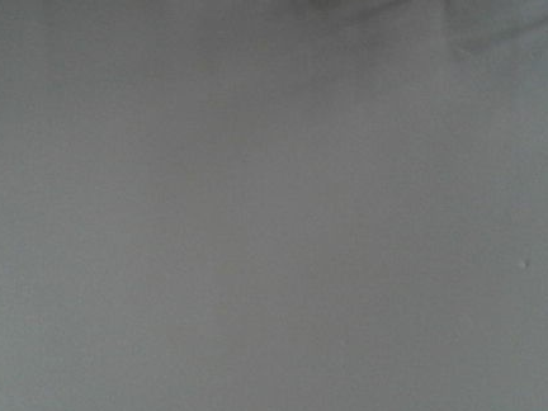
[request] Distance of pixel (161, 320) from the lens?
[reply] 35.8 centimetres
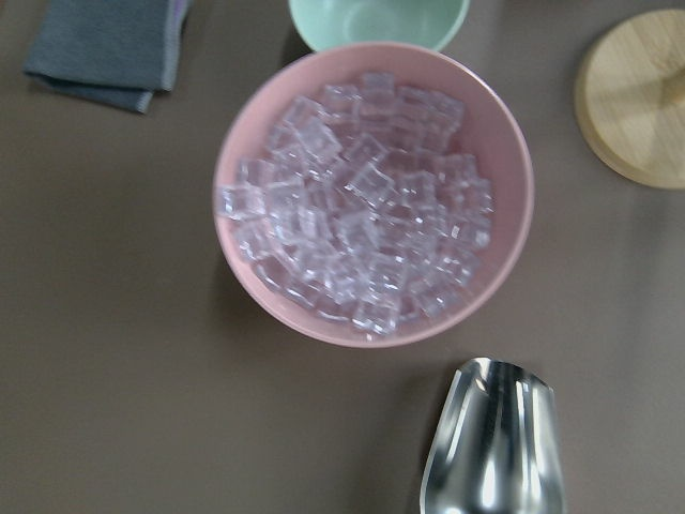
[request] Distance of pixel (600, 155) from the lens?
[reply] 38.5 centimetres
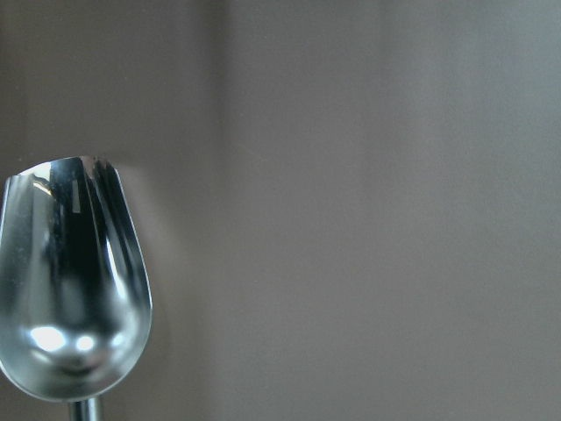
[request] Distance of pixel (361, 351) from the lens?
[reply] 28.3 centimetres
